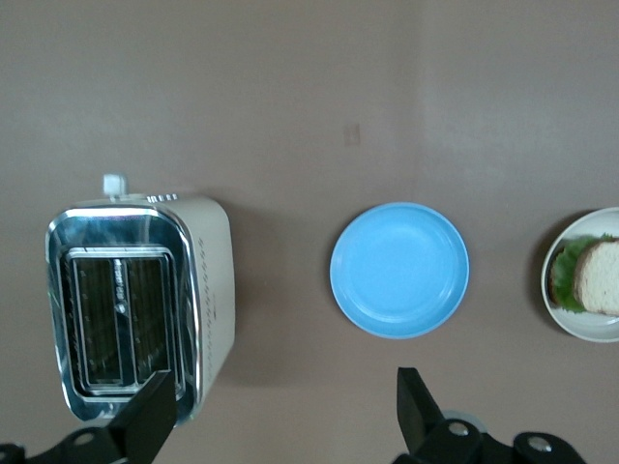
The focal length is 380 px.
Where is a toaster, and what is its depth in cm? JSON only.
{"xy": [140, 271], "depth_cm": 38.9}
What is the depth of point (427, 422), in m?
0.113
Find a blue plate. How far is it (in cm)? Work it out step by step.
Location: (400, 258)
Endpoints: (330, 270), (468, 270)
Apparent span = 468 - 330 = 138 px
Actual span ≈ 19.8 cm
Distance from the camera = focal length * actual span / apparent span = 380 * 19.8 / 138 = 54.5 cm
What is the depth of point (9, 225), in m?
0.551
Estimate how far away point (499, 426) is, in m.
0.593
